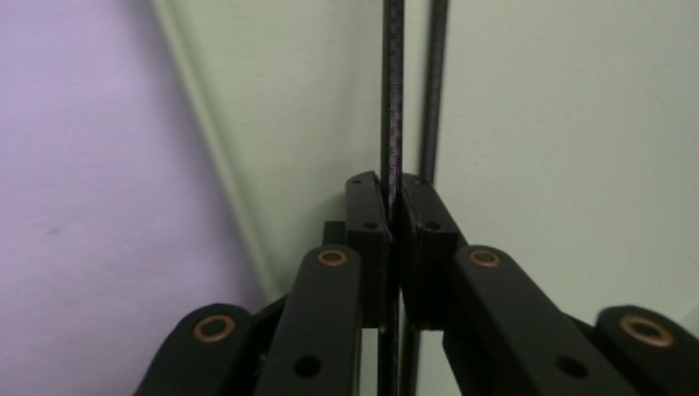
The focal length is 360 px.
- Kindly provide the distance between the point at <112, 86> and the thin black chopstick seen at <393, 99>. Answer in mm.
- 73 mm.
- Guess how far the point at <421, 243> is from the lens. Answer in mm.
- 75 mm.
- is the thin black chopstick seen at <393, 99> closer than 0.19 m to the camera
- Yes.
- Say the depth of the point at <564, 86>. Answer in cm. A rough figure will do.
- 15 cm.
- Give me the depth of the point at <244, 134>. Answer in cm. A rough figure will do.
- 10 cm.
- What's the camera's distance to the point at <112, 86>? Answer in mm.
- 93 mm.
